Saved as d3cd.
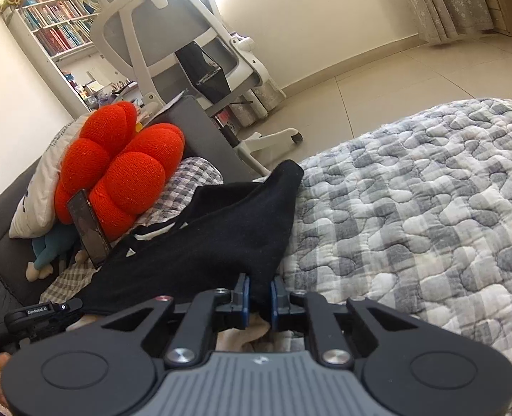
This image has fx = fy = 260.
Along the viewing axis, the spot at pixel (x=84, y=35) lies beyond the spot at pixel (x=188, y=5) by 434 mm.
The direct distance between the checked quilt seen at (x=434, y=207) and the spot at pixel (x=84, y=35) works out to 2000 mm.
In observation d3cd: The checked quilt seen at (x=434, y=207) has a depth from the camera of 144 mm.
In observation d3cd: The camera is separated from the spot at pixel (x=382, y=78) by 1346 mm.
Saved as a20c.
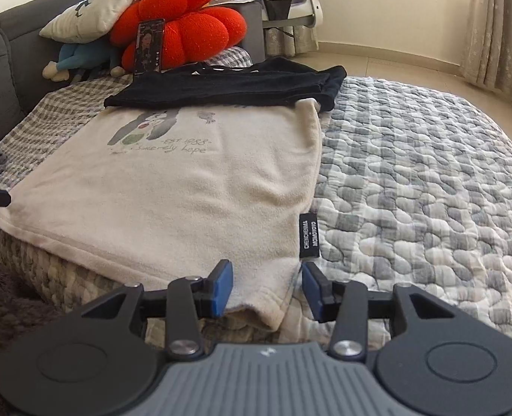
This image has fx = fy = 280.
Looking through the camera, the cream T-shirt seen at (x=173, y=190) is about 239 mm away.
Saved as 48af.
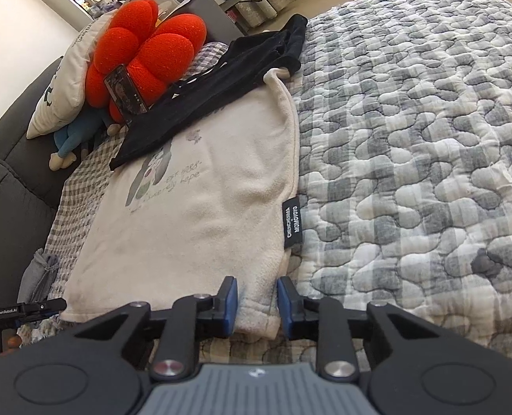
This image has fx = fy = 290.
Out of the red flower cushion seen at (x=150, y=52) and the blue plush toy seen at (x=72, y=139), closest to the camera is the red flower cushion.
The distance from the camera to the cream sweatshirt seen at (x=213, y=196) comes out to 259 mm.
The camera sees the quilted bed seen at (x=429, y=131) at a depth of 165 mm.
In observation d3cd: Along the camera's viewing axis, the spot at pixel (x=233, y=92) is 965 mm out.
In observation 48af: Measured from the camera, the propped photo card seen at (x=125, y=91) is 595 mm away.
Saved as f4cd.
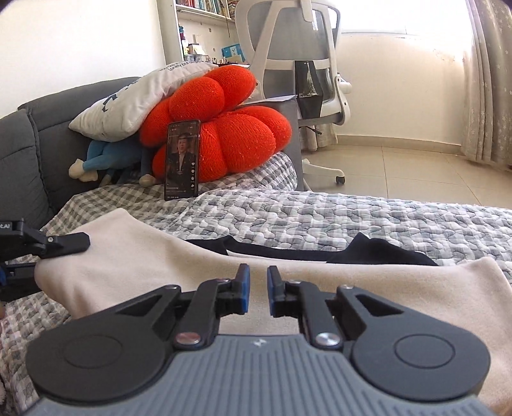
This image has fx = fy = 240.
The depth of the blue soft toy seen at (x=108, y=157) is 557 mm.
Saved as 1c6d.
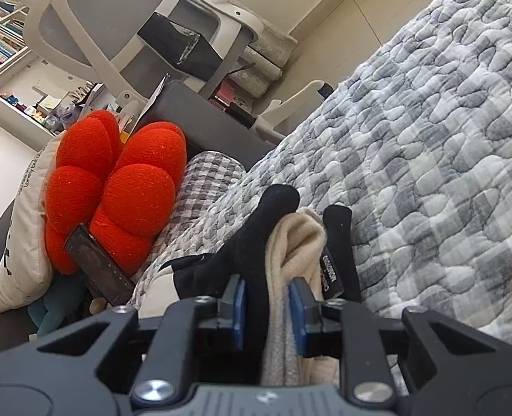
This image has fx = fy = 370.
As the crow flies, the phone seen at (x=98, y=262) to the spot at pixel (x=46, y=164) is 325 mm.
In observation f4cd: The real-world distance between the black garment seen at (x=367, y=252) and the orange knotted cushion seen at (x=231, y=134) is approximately 357 mm.
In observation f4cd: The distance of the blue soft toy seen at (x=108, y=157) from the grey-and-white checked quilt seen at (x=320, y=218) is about 582 mm.
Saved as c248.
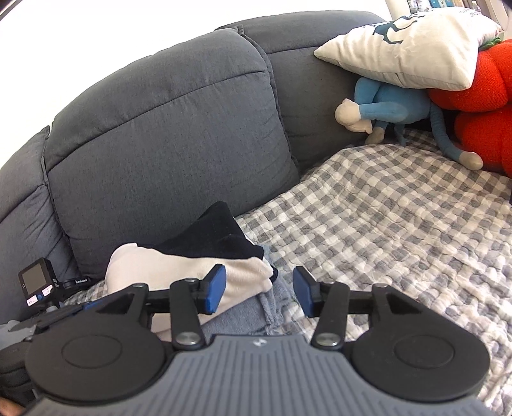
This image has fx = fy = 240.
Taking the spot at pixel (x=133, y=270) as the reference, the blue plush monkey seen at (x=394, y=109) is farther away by 130 mm.
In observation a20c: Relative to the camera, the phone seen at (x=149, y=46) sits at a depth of 537 mm.
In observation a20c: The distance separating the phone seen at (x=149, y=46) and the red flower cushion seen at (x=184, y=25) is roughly 101 mm.
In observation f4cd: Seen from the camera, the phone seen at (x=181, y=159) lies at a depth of 440 mm.
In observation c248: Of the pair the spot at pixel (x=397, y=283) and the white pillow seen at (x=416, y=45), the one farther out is the white pillow seen at (x=416, y=45).
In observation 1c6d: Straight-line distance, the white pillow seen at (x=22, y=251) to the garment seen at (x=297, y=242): 707 mm.
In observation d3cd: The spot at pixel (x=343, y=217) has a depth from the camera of 187 mm.
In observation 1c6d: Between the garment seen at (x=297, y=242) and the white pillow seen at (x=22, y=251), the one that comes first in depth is the garment.
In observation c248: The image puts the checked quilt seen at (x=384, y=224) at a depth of 294 mm.
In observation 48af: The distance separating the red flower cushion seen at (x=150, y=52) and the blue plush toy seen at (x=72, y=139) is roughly 383 mm.
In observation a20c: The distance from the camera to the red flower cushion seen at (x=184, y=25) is 555 mm.
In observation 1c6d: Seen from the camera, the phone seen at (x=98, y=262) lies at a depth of 589 mm.
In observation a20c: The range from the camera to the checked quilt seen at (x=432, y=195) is 209 mm.
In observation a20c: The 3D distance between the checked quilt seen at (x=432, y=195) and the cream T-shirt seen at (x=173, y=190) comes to 228 mm.
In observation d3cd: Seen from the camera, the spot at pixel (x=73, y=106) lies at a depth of 1147 mm.
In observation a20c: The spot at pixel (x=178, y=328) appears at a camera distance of 64 mm.
